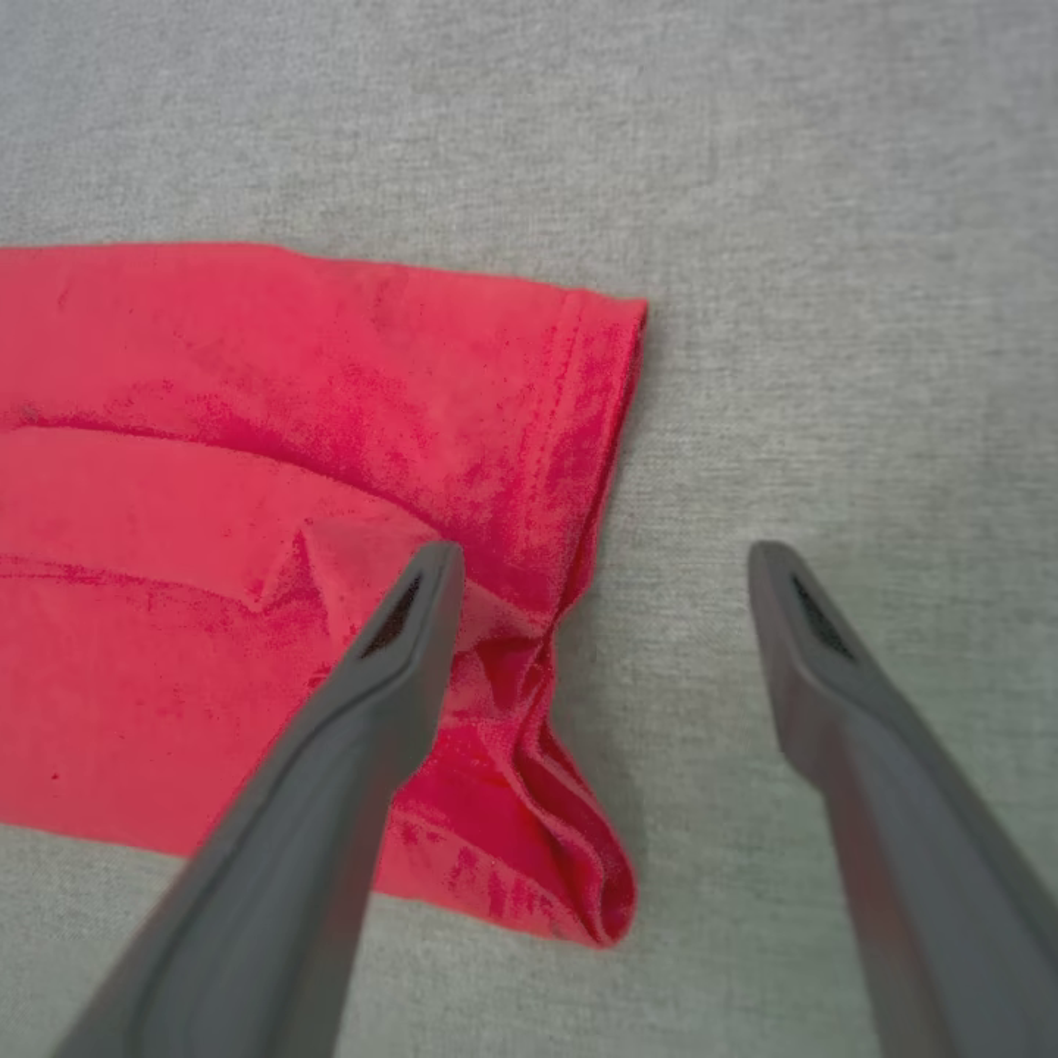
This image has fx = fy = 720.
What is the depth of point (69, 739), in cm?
17.8
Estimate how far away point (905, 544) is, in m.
0.136
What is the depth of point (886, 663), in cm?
13.5
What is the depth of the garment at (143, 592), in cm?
18.1
